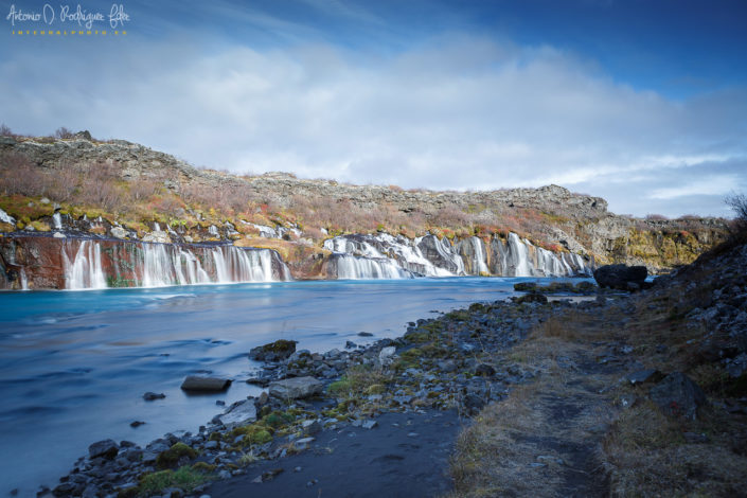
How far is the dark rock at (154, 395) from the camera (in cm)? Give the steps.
Edge pixels: (142, 396), (166, 396)
Physical size ≈ 39.9 cm
Size in the image = 166 − 142 = 24 px
Focal length ≈ 380 px
Distance = focal length × physical size ÷ size in the image = 380 × 39.9 ÷ 24 = 631.8 cm
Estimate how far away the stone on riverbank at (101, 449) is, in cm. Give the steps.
Edge pixels: (88, 449), (119, 448)
Physical size ≈ 34.7 cm
Size in the image = √((119 − 88)² + (449 − 448)²) = 31 px
Distance = focal length × physical size ÷ size in the image = 380 × 34.7 ÷ 31 = 425.4 cm
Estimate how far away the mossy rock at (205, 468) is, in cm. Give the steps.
Edge pixels: (194, 464), (215, 470)
Physical size ≈ 21.6 cm
Size in the image = √((215 − 194)² + (470 − 464)²) = 22 px
Distance = focal length × physical size ÷ size in the image = 380 × 21.6 ÷ 22 = 373.1 cm
